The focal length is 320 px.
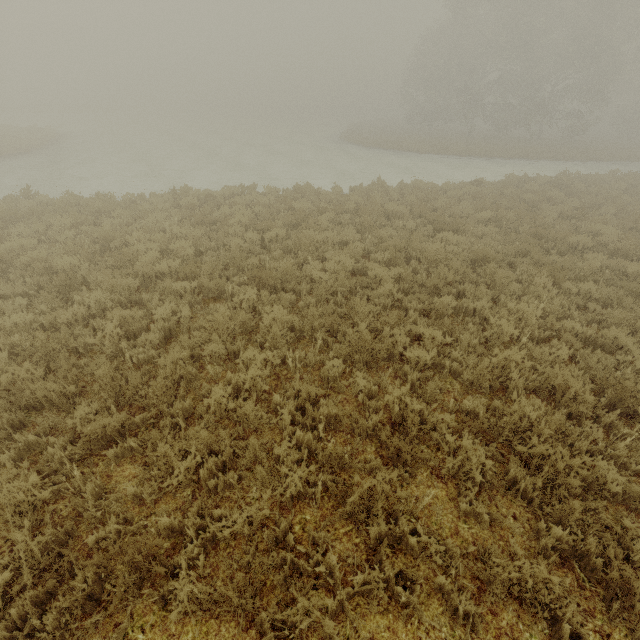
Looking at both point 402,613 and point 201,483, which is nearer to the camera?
point 402,613

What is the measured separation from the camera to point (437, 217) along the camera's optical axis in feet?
36.3

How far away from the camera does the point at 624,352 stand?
5.89m

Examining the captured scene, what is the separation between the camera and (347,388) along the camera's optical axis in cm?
526

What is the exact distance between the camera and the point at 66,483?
11.6 ft

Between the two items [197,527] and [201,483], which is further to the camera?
[201,483]

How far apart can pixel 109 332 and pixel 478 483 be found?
5934 millimetres

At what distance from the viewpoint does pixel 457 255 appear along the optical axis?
29.3ft

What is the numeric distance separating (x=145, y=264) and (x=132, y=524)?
18.6ft

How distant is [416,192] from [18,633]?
1557 cm

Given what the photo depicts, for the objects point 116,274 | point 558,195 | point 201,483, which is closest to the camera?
point 201,483

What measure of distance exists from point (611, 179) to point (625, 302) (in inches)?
638

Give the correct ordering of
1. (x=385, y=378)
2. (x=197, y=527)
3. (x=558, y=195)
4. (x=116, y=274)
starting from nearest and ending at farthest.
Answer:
(x=197, y=527) < (x=385, y=378) < (x=116, y=274) < (x=558, y=195)

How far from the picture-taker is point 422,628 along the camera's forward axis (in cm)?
290

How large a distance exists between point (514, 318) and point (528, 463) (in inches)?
135

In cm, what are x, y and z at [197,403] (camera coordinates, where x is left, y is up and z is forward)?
(188, -128, 491)

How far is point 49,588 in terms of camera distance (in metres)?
2.91

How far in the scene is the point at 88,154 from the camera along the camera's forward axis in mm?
23203

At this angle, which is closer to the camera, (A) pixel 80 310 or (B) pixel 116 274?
(A) pixel 80 310

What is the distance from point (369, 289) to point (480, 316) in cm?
246

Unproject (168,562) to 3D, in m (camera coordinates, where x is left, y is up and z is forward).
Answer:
(1.44, -2.30, 3.03)

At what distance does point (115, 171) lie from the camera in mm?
19312

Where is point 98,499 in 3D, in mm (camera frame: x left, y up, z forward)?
(2546, -2063, 3678)
